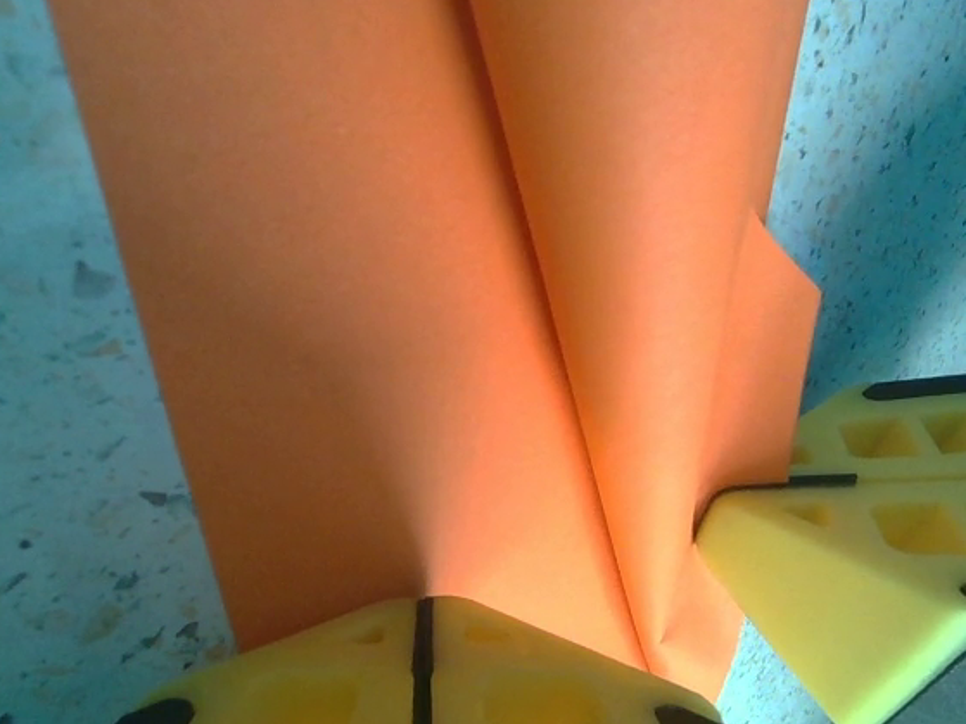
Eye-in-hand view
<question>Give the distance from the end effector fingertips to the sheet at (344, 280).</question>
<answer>~5.2 cm</answer>
